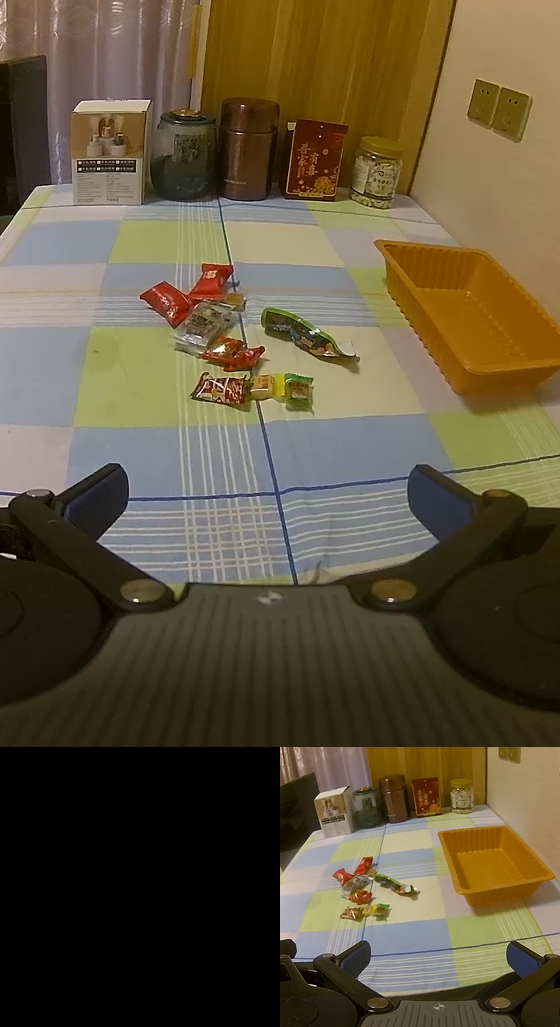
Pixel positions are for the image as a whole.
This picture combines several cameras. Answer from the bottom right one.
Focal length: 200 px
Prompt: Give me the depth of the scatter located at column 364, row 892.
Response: About 49.0 centimetres.

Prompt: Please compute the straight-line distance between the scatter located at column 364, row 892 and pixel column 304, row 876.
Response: About 28.1 centimetres.

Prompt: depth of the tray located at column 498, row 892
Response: About 37.7 centimetres.

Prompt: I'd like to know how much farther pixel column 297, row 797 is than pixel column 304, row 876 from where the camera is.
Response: About 24.4 centimetres.

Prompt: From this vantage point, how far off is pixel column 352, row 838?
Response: About 77.7 centimetres.

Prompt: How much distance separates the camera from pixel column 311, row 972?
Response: About 7.6 centimetres.

